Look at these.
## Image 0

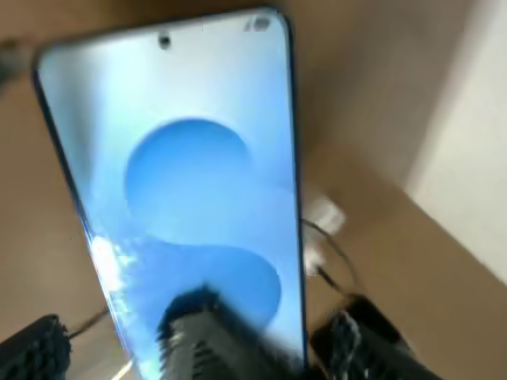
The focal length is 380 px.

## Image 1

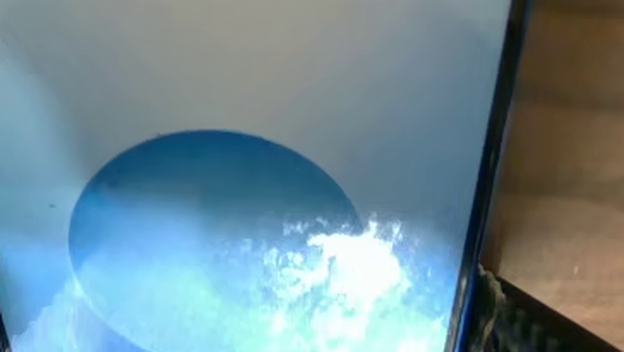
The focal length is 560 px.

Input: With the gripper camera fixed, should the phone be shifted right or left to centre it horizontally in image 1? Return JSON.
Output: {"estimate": "right"}
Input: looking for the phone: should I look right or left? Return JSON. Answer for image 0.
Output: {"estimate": "left"}
